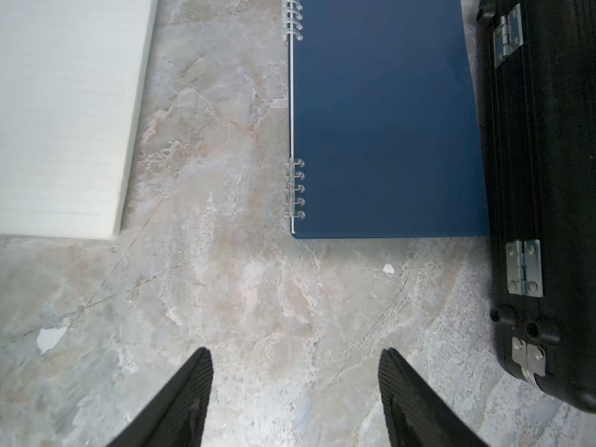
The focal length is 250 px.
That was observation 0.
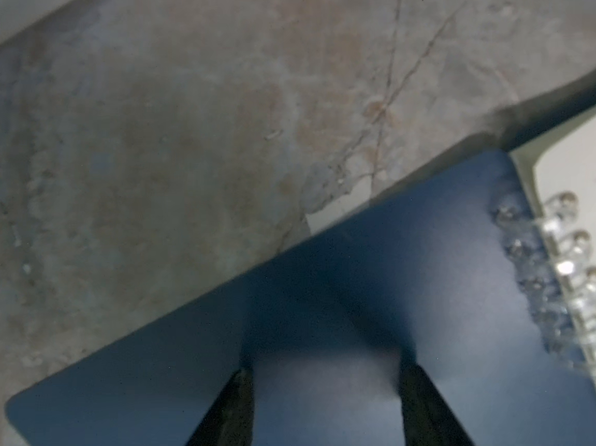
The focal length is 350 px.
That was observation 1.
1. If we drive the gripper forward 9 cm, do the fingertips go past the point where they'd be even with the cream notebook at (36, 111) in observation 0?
No.
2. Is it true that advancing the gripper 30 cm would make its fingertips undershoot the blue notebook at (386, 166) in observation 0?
No.
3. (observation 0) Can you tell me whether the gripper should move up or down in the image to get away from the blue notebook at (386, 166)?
down
